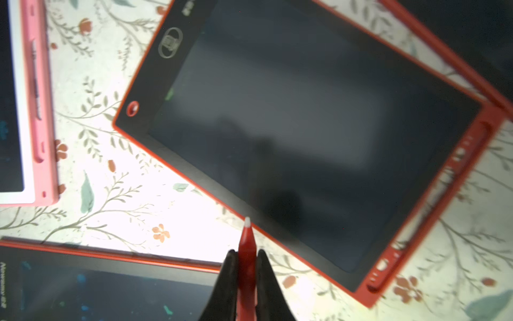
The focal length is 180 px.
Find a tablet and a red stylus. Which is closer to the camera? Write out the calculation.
Tablet: pixel (298, 118), depth ≈ 12.4 cm
Red stylus: pixel (246, 244), depth ≈ 8.5 cm
Depths: 8.5 < 12.4
Answer: red stylus
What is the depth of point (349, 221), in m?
0.122
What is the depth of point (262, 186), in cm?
12.8
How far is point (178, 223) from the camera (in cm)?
13.6
